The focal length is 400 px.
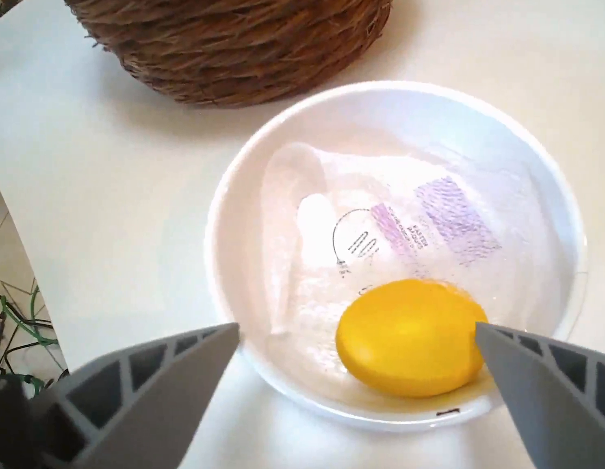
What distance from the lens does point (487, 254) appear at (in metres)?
0.166

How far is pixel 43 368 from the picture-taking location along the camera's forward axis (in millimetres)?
1007

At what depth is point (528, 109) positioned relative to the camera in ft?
0.703

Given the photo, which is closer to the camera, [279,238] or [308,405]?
[308,405]

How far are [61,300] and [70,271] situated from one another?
0.054 feet

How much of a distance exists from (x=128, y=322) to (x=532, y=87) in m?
0.265

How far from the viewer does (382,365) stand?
123 mm

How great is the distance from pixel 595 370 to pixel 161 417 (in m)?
0.093

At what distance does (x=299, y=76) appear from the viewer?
0.737ft

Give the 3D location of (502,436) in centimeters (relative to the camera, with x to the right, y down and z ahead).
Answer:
(8.0, 8.3, 14.7)

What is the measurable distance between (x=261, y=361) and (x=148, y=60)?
0.566 feet

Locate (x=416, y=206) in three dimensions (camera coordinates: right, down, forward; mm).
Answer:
(53, -13, 181)

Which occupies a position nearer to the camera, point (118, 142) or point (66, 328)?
point (66, 328)

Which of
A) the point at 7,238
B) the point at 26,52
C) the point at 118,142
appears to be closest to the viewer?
the point at 118,142

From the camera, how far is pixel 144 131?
0.819 feet

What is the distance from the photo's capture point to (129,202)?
0.745ft

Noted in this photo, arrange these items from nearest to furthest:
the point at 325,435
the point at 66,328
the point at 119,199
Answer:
the point at 325,435 → the point at 66,328 → the point at 119,199

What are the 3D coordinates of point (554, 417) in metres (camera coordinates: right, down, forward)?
(0.049, 0.037, 0.069)

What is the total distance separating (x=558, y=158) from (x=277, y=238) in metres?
0.161

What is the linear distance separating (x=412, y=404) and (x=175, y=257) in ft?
0.454

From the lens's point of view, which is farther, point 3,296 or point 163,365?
point 3,296

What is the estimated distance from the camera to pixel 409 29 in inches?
10.15

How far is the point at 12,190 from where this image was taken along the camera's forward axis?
247 millimetres
